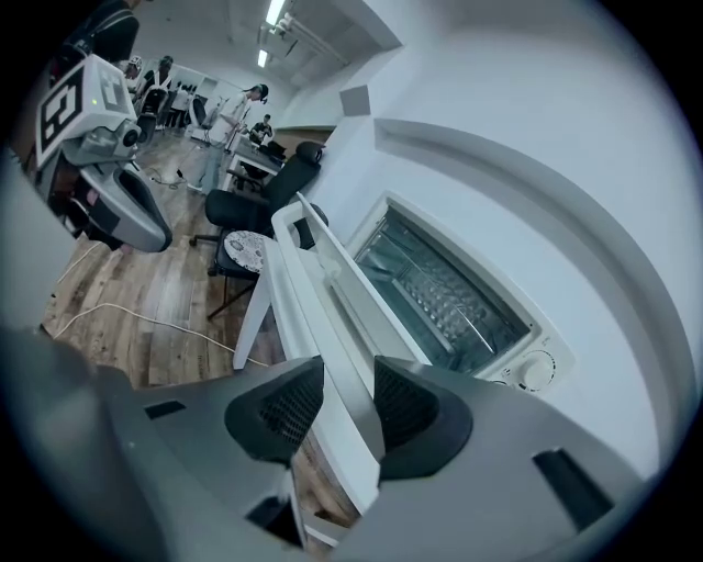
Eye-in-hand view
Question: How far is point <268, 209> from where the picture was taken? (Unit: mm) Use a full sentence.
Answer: Point <268, 209> is at a depth of 1066 millimeters.

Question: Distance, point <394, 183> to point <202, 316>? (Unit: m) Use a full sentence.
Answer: The Euclidean distance from point <394, 183> to point <202, 316> measures 1.382 meters.

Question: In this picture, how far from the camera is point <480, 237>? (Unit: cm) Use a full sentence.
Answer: Point <480, 237> sits 54.8 centimeters from the camera.

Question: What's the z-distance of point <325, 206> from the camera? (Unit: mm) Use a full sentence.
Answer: Point <325, 206> is at a depth of 1137 millimeters.

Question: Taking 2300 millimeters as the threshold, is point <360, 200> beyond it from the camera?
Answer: No.

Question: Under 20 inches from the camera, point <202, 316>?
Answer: No.

